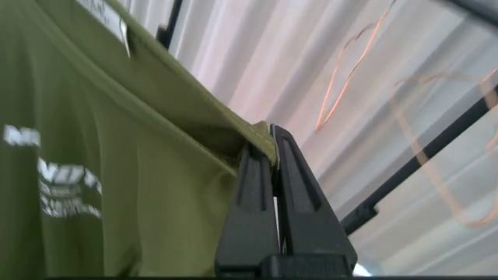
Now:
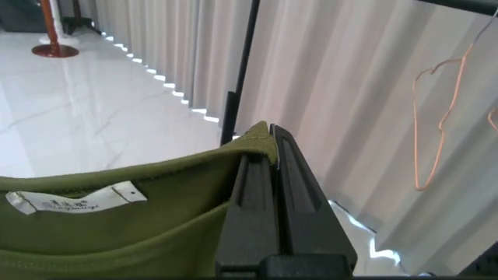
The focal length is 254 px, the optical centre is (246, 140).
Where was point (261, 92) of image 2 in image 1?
[202, 48]
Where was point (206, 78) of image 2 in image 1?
[143, 20]
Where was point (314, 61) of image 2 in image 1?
[259, 23]
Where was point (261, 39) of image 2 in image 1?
out of view
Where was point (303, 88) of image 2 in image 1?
[245, 49]
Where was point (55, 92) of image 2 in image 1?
out of view
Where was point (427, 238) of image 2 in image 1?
[329, 202]
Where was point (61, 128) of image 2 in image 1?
out of view
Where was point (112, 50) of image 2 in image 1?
out of view
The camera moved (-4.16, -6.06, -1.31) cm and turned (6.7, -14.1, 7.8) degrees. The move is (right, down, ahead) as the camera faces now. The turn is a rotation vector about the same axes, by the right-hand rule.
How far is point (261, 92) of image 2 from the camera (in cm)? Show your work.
Same point in image 1: (202, 48)
Lens distortion: small
Corrected for the turn = (202, 48) rotated by (-6.7, 14.1, -7.8) degrees = (256, 84)
Disparity in y = 84 - 92 = -8 px, too small to triangulate
Estimated depth: about 173.3 cm
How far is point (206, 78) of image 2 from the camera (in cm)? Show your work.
Same point in image 1: (143, 20)
Lens distortion: small
Corrected for the turn = (143, 20) rotated by (-6.7, 14.1, -7.8) degrees = (202, 71)
Disparity in y = 71 - 78 = -7 px, too small to triangulate
Estimated depth: about 203.6 cm
